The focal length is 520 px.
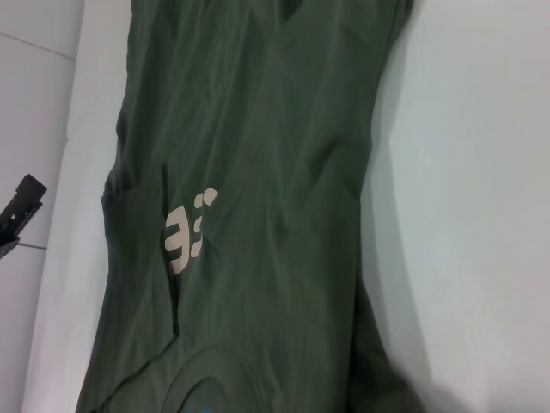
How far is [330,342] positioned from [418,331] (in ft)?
0.14

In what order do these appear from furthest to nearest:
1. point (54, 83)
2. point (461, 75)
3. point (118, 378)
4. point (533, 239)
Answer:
point (54, 83) > point (118, 378) > point (461, 75) > point (533, 239)

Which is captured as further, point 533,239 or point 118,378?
point 118,378

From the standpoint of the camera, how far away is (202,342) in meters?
0.36

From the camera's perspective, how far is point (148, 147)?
548 millimetres

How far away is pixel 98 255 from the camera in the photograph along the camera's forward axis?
644mm

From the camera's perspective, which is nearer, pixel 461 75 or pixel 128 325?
pixel 461 75

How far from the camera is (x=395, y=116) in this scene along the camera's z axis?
253mm

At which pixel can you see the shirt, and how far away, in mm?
(259, 172), 343 mm

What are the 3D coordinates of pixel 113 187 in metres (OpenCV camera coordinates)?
(-0.184, -0.024, 0.577)

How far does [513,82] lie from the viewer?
203mm

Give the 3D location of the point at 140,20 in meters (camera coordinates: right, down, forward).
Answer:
(-0.178, -0.241, 0.672)

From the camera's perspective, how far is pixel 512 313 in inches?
7.31

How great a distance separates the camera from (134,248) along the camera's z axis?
0.51 meters

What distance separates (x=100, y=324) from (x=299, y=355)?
13.37 inches

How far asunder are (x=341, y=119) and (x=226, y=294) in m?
0.15

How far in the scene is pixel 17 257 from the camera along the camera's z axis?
3.003ft

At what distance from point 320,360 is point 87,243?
53.3 cm
